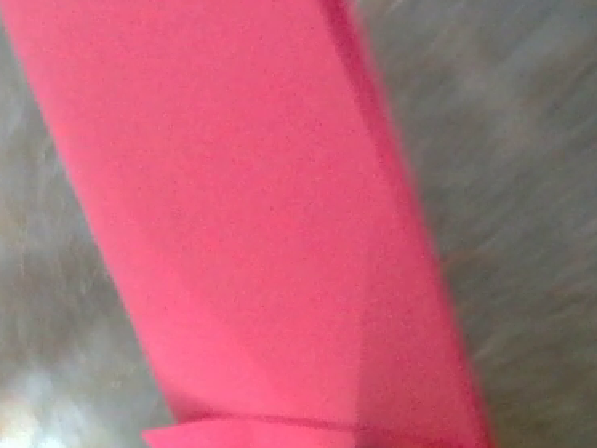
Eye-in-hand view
**Question:** How far is the sheet at x=232, y=200 from me, looking through this camera? Tell me briefly.
**Answer:** About 10.1 centimetres.

**Question:** Which object has the greater depth, the surface at x=319, y=404 or the surface at x=205, y=357? Tell me briefly.
**Answer:** The surface at x=205, y=357 is deeper.

**Question:** Of the surface at x=356, y=440 and the surface at x=101, y=343, which has the smaller depth? Tell me briefly.
**Answer:** That would be the surface at x=356, y=440.

**Question:** Would the surface at x=148, y=8 be farther from the viewpoint than the surface at x=196, y=311? (yes/no)
**Answer:** no

**Question:** the depth at the surface at x=239, y=352? Tell me briefly.
**Answer:** 11.5 centimetres or so.

**Question:** How far is the sheet at x=232, y=200 from the surface at x=101, y=343? Tell me briefly.
**Answer:** My estimate is 10.7 centimetres.

**Question:** Quick check: how far is the surface at x=148, y=8 from the surface at x=319, y=404? Tell me briefly.
**Answer:** About 6.9 centimetres apart.

